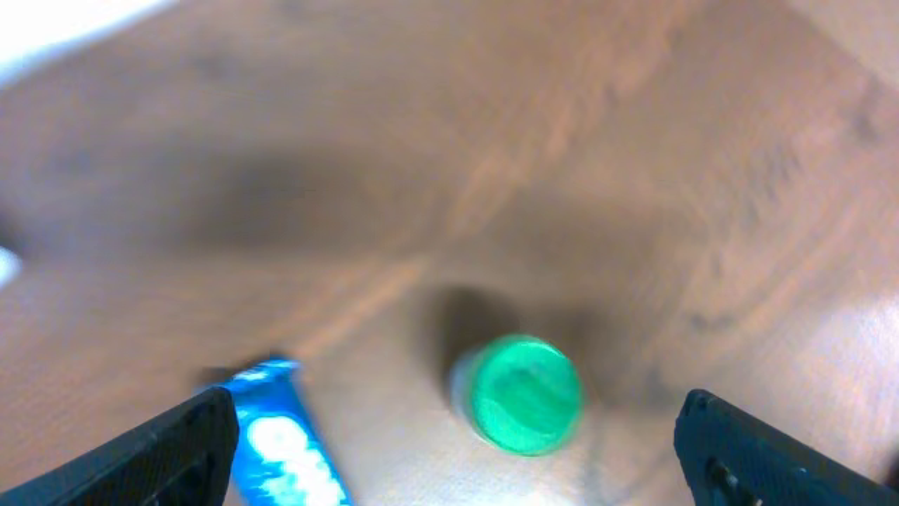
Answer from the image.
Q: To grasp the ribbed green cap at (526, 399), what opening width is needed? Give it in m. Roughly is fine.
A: 0.07 m
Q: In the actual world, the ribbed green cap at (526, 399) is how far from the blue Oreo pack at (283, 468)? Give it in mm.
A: 165 mm
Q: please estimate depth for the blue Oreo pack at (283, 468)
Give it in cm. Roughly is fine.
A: 30 cm
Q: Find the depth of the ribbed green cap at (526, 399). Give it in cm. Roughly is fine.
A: 27 cm
